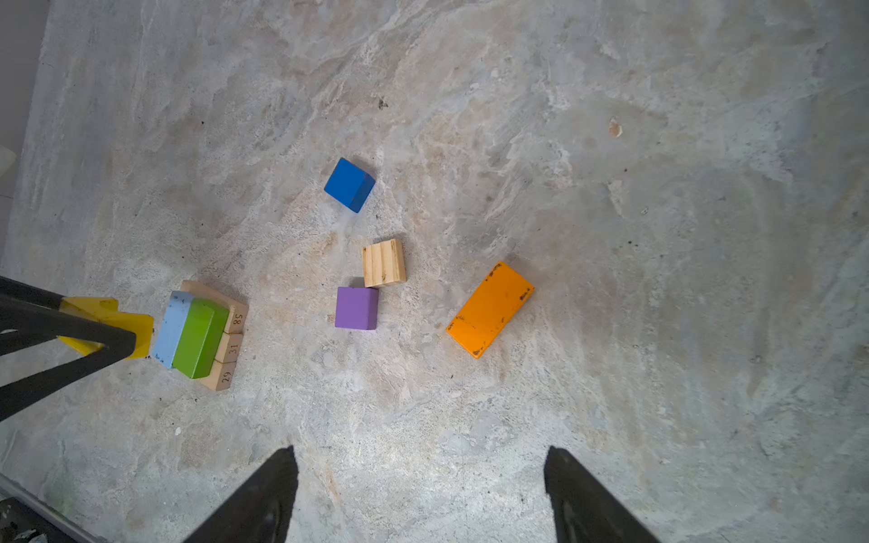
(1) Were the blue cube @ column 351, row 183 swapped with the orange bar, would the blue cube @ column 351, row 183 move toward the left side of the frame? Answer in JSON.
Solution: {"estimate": "no"}
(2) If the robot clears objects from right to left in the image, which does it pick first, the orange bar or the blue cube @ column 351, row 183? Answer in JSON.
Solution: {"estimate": "the orange bar"}
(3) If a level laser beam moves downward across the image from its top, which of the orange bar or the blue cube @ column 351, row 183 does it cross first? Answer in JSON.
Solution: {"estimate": "the blue cube"}
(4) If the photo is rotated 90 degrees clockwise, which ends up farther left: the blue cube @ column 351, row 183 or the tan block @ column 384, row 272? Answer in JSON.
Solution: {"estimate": "the tan block"}
